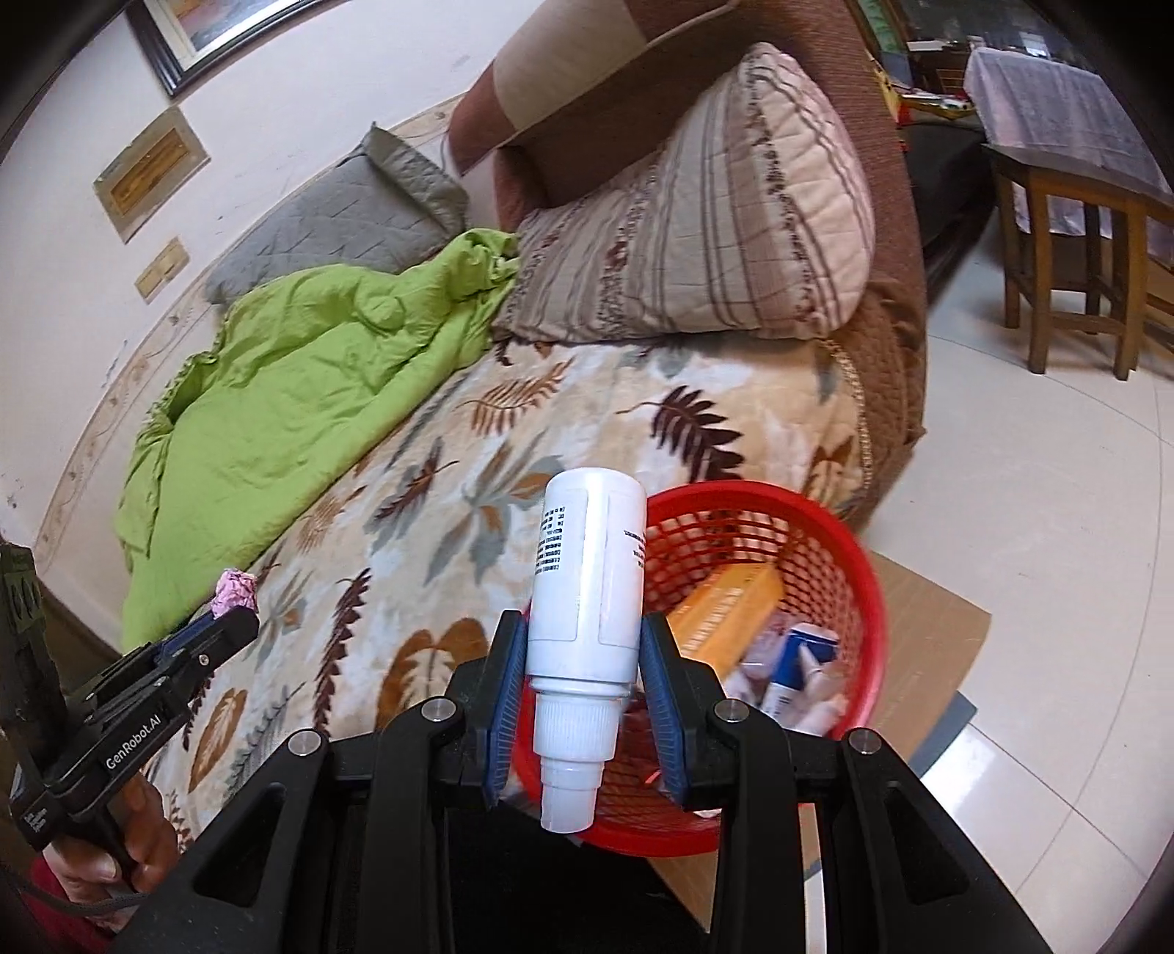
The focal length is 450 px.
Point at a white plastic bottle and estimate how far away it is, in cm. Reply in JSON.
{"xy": [588, 580], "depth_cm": 11.0}
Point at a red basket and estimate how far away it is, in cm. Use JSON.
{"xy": [852, 558], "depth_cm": 18.2}
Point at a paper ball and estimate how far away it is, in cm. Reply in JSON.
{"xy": [235, 591], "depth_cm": 17.5}
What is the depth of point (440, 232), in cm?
88.2
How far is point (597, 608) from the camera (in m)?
0.108
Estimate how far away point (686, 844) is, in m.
0.139
